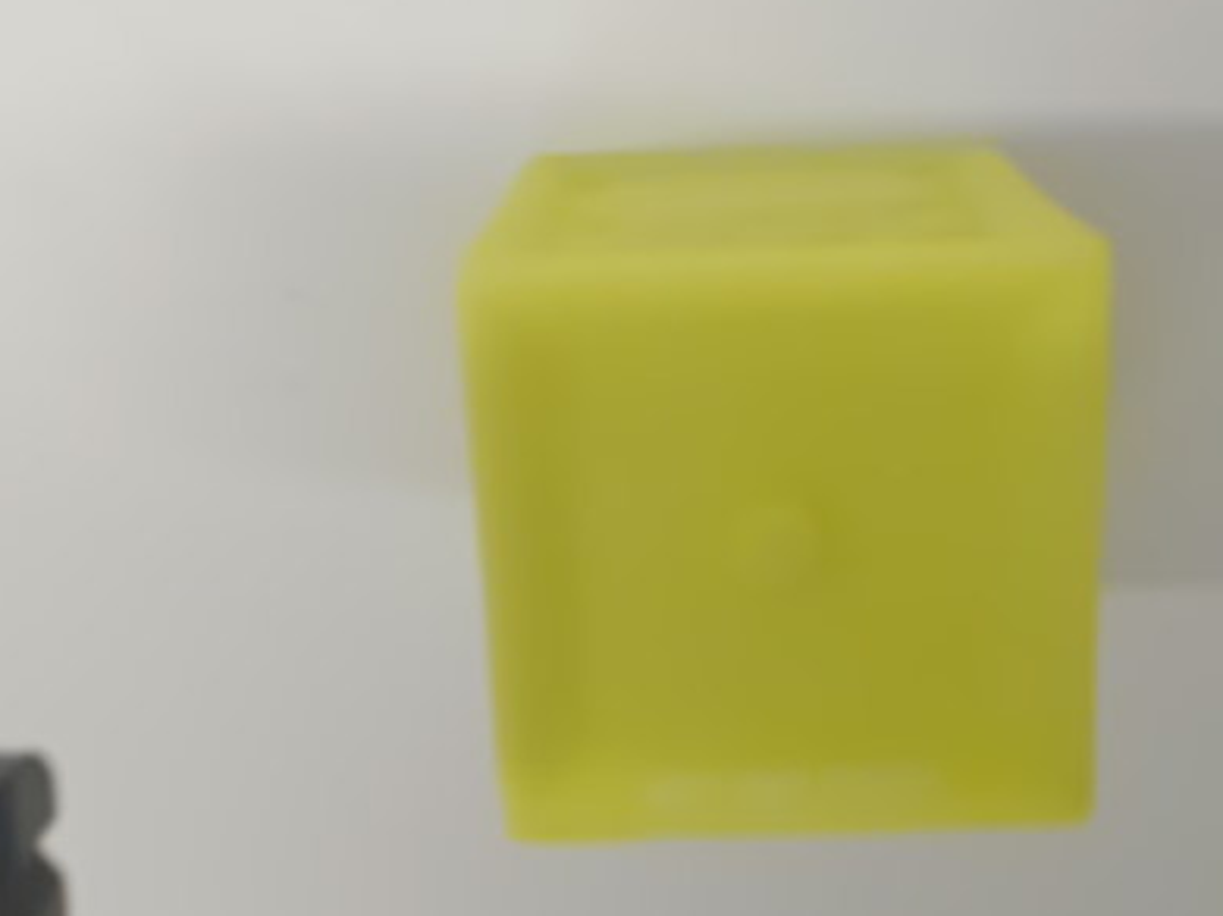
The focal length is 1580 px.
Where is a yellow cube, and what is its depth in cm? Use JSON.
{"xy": [785, 384], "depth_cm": 13.6}
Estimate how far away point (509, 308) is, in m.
0.133
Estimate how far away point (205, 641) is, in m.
0.198
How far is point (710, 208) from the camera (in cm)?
15.5
